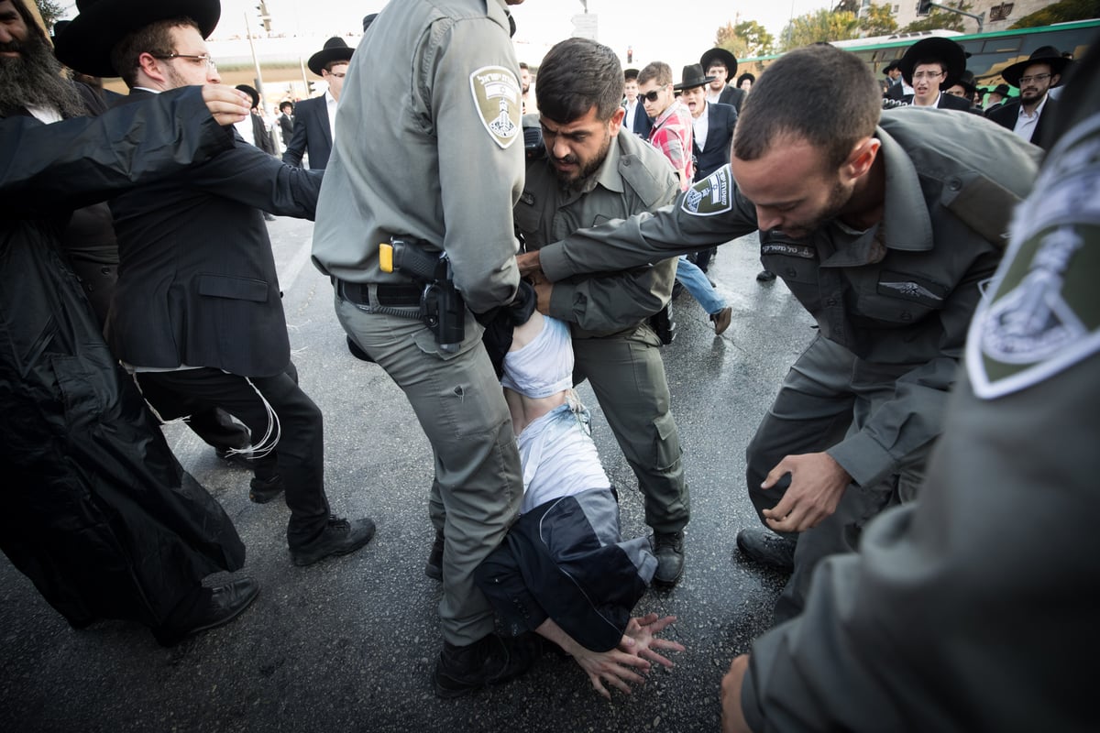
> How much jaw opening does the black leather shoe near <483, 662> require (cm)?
approximately 10cm
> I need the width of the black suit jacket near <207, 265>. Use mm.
approximately 428mm
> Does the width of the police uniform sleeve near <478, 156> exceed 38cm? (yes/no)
no
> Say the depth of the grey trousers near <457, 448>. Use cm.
approximately 138cm
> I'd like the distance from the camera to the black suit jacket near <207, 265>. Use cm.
approximately 156cm
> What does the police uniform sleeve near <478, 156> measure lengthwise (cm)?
approximately 54cm
